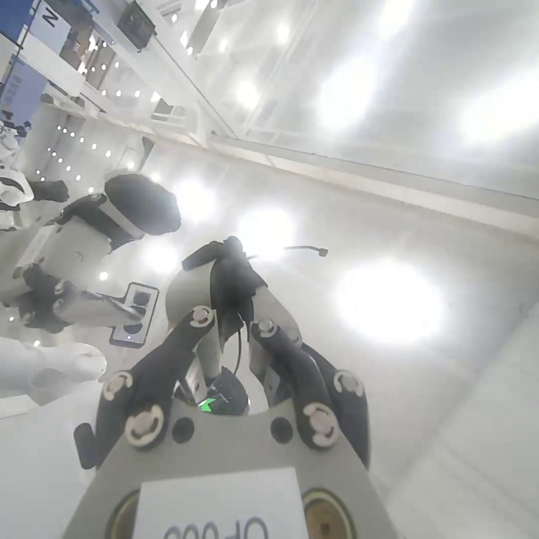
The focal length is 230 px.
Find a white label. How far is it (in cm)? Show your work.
Location: (261, 504)
Opposite edges: (138, 503), (301, 503)
Size in the image = 301 - 138 = 163 px
Actual size ≈ 3.7 cm
Distance from the camera = focal length × actual size / size in the image = 230 × 3.7 / 163 = 5.2 cm
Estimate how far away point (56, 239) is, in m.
0.163
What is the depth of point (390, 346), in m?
1.734
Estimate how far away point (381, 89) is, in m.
2.244
